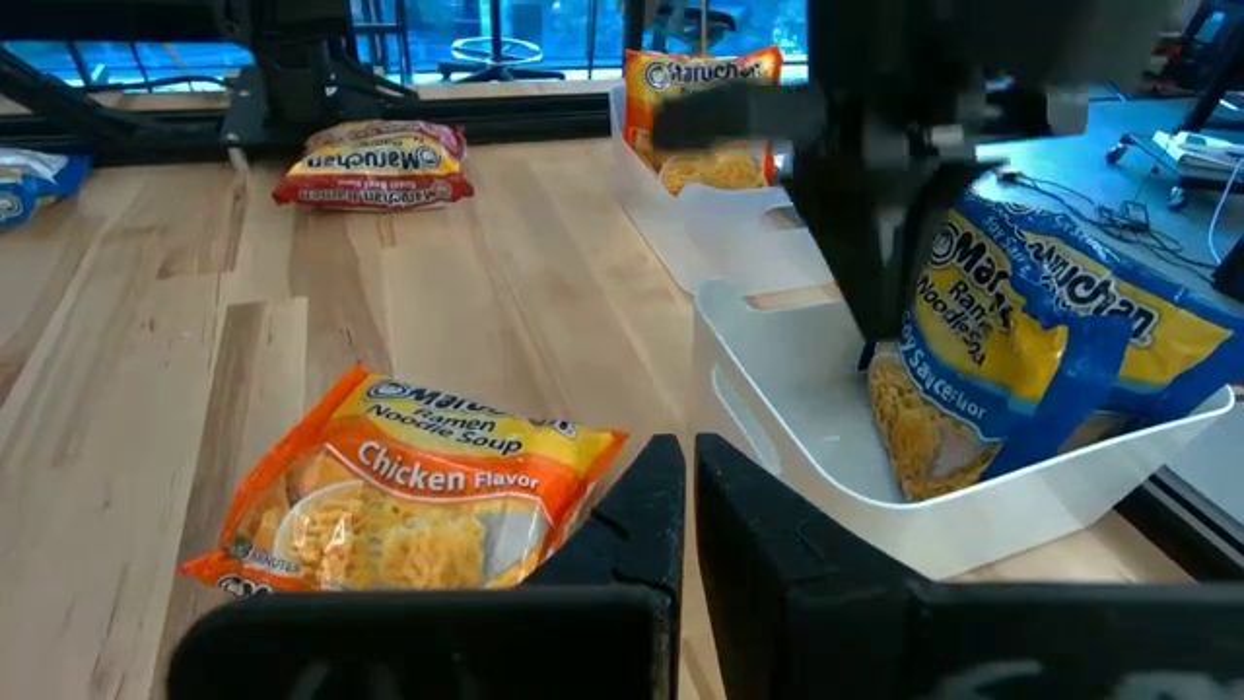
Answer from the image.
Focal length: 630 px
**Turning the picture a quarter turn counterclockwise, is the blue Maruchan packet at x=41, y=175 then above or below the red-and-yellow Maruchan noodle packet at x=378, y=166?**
Below

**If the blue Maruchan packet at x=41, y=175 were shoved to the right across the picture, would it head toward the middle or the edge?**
The middle

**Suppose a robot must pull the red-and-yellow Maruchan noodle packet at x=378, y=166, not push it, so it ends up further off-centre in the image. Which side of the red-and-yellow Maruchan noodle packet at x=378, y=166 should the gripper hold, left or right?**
Left

